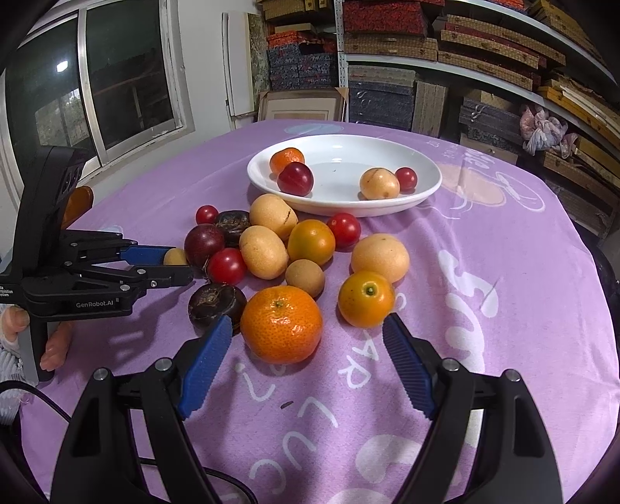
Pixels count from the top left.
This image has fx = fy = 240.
1. How wide is the big orange mandarin, so I know how far to open the claw, in metres?
0.048 meters
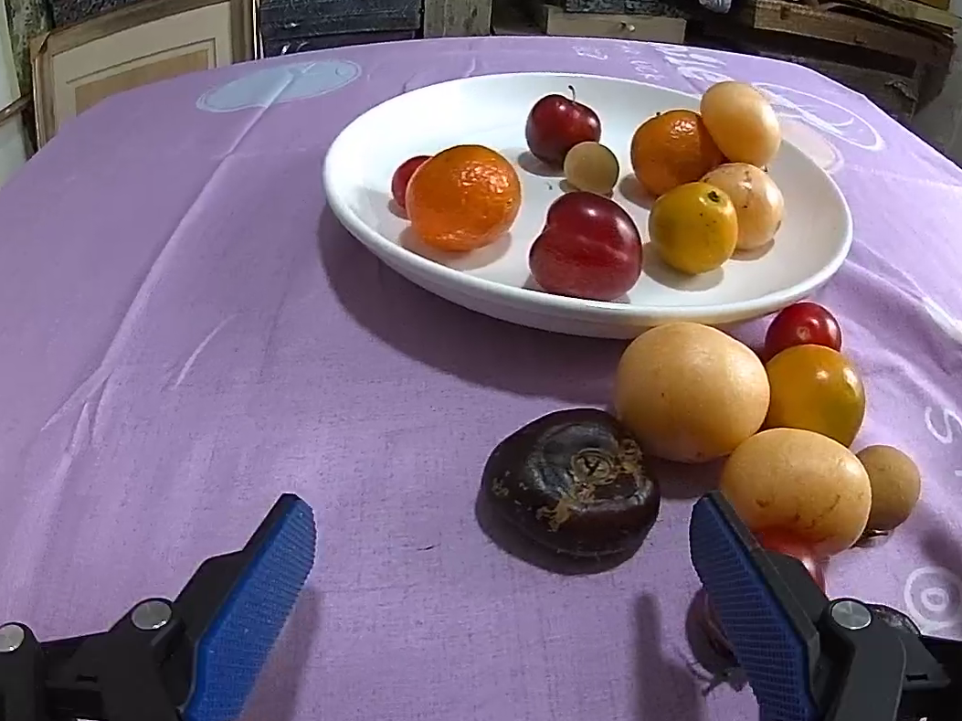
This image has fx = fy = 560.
2. How wide is the dark fruit, so I know how far to open the claw, in metres?
0.043 meters
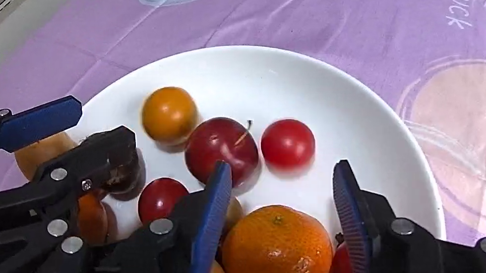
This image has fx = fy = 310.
3. How wide is the cherry tomato, so I know how far to open the claw, in metres?
0.031 meters
